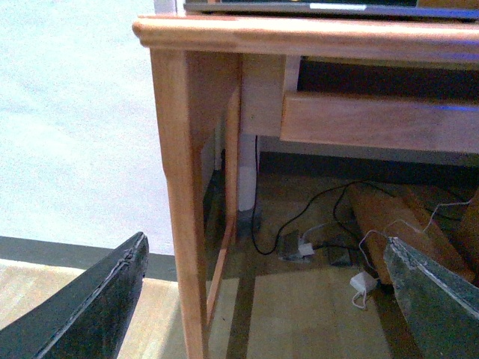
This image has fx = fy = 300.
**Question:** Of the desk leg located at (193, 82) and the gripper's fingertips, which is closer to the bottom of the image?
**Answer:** The gripper's fingertips are closer to the bottom edge than the desk leg located at (193, 82).

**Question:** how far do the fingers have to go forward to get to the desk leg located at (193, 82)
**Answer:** Looks like 10.2 inches.

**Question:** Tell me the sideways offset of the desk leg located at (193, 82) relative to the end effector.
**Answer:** Should be 2.3 inches to the left.

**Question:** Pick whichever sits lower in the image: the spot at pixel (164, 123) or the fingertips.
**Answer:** In the image, the fingertips appear lower than the spot at pixel (164, 123).

